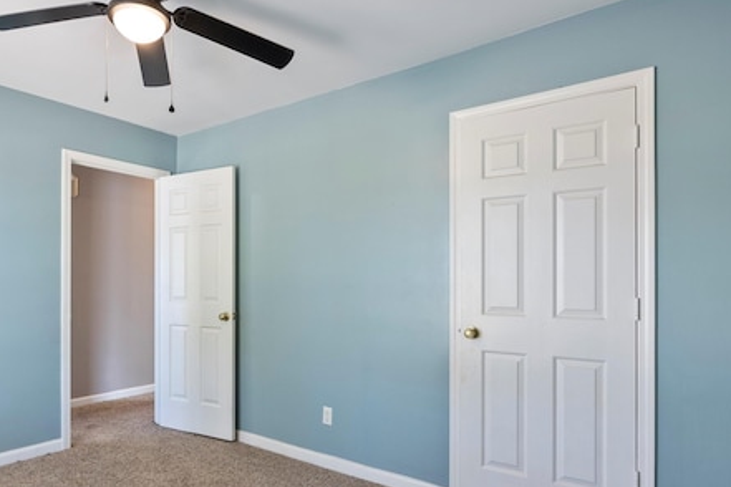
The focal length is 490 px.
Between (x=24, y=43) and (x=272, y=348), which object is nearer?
(x=24, y=43)

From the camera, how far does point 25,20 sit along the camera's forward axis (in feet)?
5.79

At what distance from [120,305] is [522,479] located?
13.3 feet

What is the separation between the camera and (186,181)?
3755 mm

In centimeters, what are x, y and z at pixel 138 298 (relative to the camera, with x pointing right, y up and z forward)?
(-242, -59, 488)

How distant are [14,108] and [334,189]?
2.16 meters

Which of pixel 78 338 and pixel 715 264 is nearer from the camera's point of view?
pixel 715 264

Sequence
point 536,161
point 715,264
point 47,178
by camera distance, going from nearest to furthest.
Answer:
1. point 715,264
2. point 536,161
3. point 47,178

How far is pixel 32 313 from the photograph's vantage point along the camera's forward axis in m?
2.98

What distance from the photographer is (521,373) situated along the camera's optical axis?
248 cm

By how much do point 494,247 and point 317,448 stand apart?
1.72 meters

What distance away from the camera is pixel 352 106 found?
3.16 meters

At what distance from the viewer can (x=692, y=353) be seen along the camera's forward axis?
215 cm

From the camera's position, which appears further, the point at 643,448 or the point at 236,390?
the point at 236,390

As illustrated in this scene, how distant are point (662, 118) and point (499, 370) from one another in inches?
51.7

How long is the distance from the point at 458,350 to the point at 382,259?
2.29 ft

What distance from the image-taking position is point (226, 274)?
353cm

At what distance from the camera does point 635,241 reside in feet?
7.45

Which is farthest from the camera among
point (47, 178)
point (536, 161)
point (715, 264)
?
point (47, 178)

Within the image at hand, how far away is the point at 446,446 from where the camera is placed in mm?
2653

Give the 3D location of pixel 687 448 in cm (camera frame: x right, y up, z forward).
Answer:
(131, -85, 213)

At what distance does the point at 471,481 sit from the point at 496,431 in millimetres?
310

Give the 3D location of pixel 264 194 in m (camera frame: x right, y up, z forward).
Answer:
(-0.75, 0.35, 3.50)
